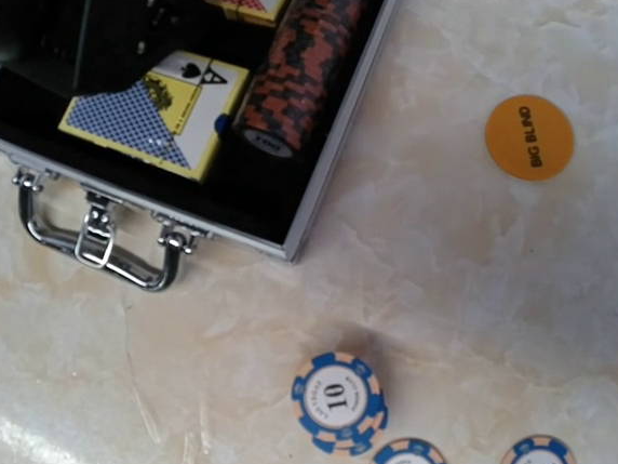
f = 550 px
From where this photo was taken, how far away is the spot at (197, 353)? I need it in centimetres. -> 27.7cm
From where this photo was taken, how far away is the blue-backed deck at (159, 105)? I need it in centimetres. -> 27.9cm
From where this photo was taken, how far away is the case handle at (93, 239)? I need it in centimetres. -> 27.7cm
